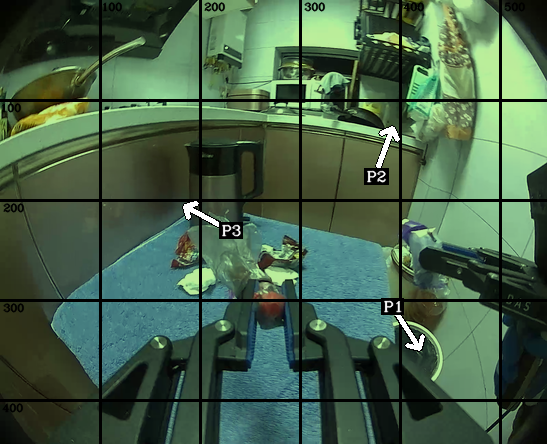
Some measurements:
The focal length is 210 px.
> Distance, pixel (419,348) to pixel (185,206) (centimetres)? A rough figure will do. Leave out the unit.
91
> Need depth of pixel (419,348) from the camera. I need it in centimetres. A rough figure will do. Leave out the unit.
48
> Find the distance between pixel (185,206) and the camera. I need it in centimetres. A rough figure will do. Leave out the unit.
64
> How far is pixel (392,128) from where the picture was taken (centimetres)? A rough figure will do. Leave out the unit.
123
